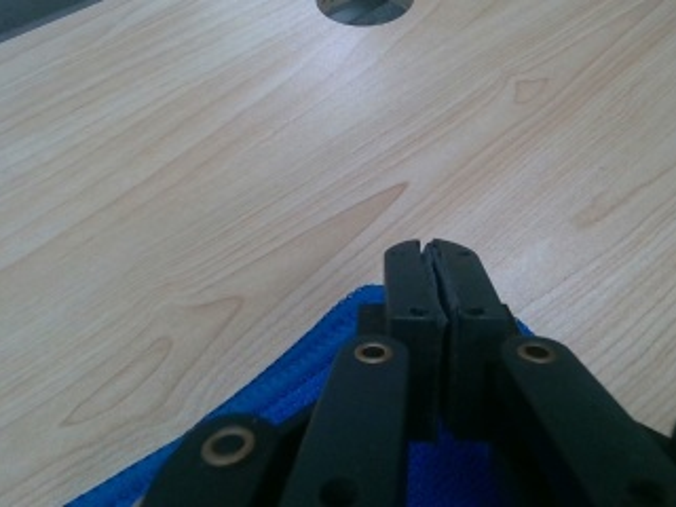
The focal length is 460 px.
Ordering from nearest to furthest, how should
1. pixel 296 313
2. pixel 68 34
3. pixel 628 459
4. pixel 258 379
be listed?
pixel 628 459 < pixel 258 379 < pixel 296 313 < pixel 68 34

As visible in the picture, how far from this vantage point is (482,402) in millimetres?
79

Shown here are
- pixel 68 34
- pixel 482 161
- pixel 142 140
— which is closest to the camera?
pixel 482 161

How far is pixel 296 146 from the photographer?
18.5cm

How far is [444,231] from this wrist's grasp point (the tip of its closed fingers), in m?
0.054

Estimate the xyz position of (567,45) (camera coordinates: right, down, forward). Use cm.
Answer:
(10.5, -9.6, 20.1)

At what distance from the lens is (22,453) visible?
5.44 inches

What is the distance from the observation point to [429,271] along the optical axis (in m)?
0.101

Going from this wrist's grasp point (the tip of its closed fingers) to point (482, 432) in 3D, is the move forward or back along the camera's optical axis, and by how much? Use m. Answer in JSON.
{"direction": "back", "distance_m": 0.034}

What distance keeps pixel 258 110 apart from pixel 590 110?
0.455 ft

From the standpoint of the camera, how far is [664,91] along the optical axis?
183 millimetres

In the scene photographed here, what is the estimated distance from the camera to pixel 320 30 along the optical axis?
22.0cm

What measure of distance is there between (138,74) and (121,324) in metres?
0.121

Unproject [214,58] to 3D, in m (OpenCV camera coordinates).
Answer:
(-0.056, -0.090, 0.216)

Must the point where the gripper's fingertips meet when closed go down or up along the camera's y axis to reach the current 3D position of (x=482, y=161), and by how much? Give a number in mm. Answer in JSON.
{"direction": "up", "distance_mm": 43}

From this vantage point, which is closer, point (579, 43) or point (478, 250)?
point (478, 250)

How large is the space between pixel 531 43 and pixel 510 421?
7.63 inches

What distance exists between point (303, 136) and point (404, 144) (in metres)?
0.041

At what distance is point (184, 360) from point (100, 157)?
0.097 m

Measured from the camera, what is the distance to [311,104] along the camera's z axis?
0.642ft

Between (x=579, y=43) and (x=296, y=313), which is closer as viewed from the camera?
(x=296, y=313)

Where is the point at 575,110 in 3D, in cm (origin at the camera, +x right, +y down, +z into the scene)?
(9.9, -5.9, 18.2)

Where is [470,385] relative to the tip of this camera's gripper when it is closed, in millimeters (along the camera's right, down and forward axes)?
(3, 16, -33)

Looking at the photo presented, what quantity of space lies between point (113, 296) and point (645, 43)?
0.247m

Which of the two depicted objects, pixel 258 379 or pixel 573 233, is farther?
pixel 573 233

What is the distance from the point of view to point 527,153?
0.569ft

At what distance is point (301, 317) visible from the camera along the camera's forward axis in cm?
15.0
